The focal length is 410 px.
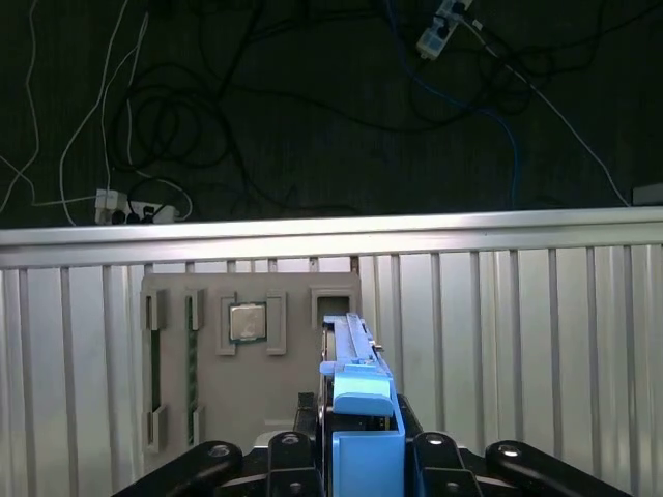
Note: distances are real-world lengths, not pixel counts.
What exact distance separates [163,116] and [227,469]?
131.8cm

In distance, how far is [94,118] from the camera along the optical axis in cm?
122.9

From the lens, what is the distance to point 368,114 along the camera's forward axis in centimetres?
124.6

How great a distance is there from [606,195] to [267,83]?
1.11m

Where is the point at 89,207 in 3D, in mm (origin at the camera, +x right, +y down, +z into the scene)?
(-730, -140, 1226)

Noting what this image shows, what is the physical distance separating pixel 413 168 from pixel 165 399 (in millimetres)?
1042

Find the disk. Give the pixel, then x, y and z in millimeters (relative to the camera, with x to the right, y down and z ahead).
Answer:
(357,399), at (8, 44, 123)

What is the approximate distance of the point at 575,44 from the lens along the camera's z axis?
126.3cm

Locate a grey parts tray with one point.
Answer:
(249,361)

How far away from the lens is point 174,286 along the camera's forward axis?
0.38 meters

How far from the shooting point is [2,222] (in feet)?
4.01

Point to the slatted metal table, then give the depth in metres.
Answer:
(539, 342), 0.411 metres

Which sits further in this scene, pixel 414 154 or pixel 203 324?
pixel 414 154

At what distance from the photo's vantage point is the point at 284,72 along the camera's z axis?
4.046ft

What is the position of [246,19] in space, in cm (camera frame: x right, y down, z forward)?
(-25.8, -71.0, 122.7)

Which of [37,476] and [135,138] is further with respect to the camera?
[135,138]

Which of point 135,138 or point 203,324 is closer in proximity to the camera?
point 203,324

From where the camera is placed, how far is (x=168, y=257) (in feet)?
1.29

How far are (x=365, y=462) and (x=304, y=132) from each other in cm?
120.7

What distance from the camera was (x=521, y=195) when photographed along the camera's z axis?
1.27 metres
